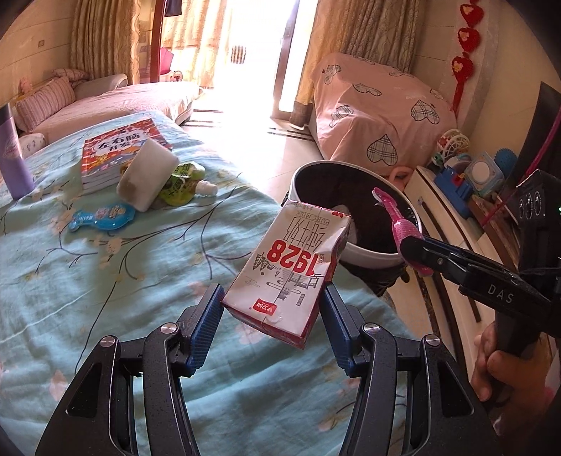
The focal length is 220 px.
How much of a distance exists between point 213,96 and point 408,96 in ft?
8.14

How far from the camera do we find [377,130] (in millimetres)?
1050

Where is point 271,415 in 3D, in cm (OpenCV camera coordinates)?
(-0.4, 13.9, 11.9)

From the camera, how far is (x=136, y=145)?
299 mm

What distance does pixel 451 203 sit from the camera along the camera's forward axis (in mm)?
845

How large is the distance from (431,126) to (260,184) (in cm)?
108.3

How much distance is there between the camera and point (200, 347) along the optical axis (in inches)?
2.92

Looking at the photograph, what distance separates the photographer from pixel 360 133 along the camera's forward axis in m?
1.06

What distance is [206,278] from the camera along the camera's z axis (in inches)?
7.64

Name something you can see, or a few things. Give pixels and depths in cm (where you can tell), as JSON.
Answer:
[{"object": "bed", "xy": [66, 282]}, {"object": "carton", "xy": [284, 275], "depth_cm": 11.5}]

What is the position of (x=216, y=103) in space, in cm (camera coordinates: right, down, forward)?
(-76.4, -153.2, 229.7)

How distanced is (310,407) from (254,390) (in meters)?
0.05

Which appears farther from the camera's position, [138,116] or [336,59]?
[336,59]

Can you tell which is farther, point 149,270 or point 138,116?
point 138,116

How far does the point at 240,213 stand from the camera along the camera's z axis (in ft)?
0.84

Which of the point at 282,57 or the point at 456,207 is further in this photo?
the point at 282,57

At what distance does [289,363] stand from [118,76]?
2.53 m

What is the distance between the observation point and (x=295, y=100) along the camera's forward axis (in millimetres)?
1822
